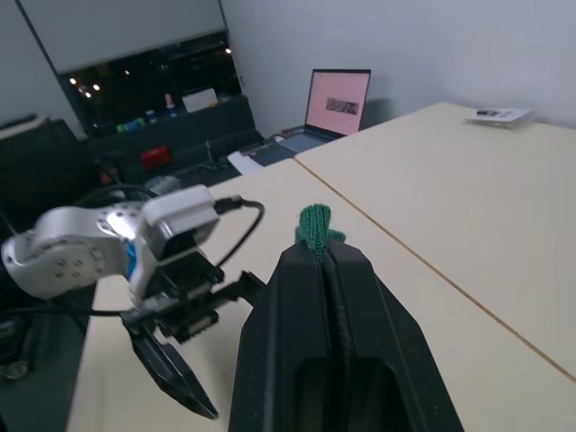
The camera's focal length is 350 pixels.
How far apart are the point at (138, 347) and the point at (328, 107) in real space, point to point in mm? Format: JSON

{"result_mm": 1134}

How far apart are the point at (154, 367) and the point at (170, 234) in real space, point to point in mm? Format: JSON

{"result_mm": 74}

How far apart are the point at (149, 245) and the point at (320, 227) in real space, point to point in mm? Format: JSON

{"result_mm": 164}

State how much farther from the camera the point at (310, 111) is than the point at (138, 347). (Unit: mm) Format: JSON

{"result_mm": 1146}

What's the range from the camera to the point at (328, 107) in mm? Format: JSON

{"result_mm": 1220}

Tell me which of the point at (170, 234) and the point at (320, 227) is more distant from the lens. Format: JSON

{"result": "point at (170, 234)"}

